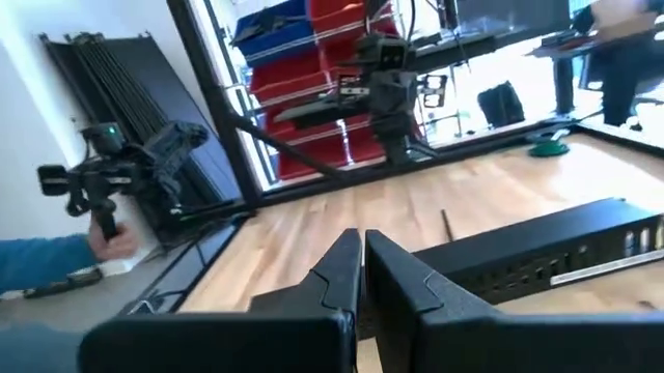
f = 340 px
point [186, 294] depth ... 51.8 cm.
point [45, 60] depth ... 153.0 cm.
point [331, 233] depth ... 57.5 cm.
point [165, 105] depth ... 182.8 cm.
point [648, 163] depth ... 48.3 cm.
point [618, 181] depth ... 46.3 cm.
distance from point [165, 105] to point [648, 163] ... 196.4 cm.
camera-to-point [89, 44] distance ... 162.1 cm.
